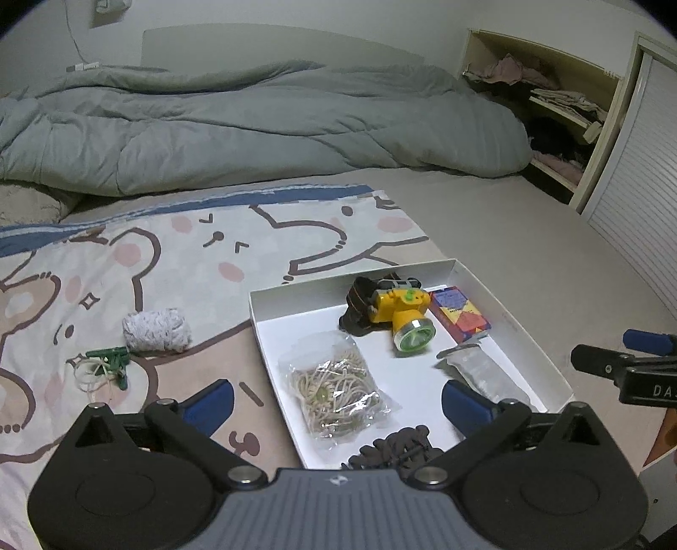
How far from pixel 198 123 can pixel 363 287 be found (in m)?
0.570

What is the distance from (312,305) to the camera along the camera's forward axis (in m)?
0.393

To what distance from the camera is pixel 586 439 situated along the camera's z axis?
0.066 meters

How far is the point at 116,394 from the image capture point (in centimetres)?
26.6

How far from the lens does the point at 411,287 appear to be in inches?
14.94

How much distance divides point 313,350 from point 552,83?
1661 millimetres

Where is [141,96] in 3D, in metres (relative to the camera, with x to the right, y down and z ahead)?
(-0.529, -0.577, 0.587)

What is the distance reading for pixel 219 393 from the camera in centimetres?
12.0

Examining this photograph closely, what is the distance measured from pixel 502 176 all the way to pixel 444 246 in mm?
705

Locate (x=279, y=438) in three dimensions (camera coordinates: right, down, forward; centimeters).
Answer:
(-5.4, 12.1, 27.5)

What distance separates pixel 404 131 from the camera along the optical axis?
77.2 centimetres

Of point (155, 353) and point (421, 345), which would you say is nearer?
point (155, 353)

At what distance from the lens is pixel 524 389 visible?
13.89 inches

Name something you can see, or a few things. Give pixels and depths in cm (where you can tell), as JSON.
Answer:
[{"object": "white wad", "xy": [157, 330], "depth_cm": 29.8}, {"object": "grey pouch", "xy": [482, 372], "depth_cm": 33.5}, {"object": "white shallow box", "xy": [271, 330], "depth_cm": 36.5}, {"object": "yellow headlamp", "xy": [400, 315], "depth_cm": 36.0}, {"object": "slatted door", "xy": [635, 178]}, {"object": "cartoon bear blanket", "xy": [169, 262], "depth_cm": 40.8}]

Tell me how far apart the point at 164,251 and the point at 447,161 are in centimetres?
83.1

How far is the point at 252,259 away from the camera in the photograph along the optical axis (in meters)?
0.450

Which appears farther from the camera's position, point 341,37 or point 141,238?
point 341,37

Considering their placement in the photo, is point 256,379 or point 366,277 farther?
point 366,277
